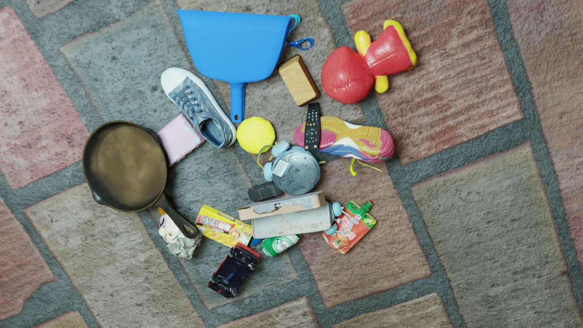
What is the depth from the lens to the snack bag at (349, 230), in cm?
108.0
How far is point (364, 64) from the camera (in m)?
0.880
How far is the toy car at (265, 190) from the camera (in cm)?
106.9
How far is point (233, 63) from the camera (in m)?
0.924
